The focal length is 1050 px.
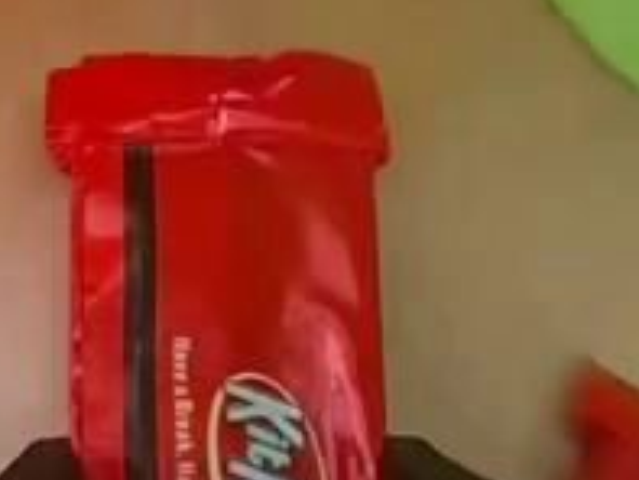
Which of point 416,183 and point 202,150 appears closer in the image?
point 202,150

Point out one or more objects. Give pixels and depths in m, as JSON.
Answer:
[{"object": "red KitKat mini bar", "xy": [218, 381], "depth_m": 0.098}]

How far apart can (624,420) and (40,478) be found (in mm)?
67

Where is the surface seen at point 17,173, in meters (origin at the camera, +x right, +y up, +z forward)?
(-0.034, 0.008, 0.115)

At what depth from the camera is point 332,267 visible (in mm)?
105

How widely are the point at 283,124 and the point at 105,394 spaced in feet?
0.107

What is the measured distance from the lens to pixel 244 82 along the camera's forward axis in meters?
0.109

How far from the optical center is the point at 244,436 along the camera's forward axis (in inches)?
3.83

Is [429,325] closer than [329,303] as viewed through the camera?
No

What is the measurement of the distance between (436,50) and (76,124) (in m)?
0.050

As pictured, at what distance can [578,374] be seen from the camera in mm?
129

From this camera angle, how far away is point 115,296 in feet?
0.326

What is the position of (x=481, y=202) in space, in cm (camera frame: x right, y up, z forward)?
(1.9, 0.4, 13.2)

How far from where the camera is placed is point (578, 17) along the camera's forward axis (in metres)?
0.138

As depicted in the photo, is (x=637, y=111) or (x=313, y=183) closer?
(x=313, y=183)

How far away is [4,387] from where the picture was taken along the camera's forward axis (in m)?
0.109

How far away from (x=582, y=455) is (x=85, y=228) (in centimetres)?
6.3

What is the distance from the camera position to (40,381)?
0.110m
